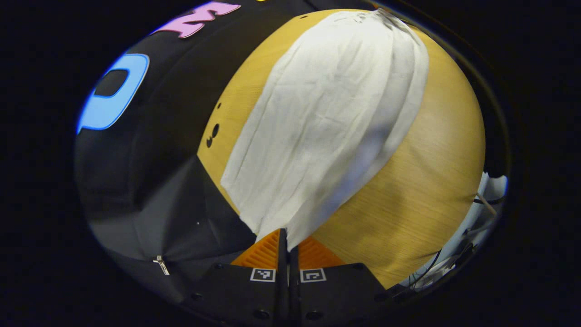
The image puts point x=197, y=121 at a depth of 48.4 cm.
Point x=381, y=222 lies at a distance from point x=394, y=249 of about 4.3 cm.
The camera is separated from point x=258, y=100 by 28.6 cm.
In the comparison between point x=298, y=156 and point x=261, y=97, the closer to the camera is point x=298, y=156.
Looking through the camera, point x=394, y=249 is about 10.1 cm away.
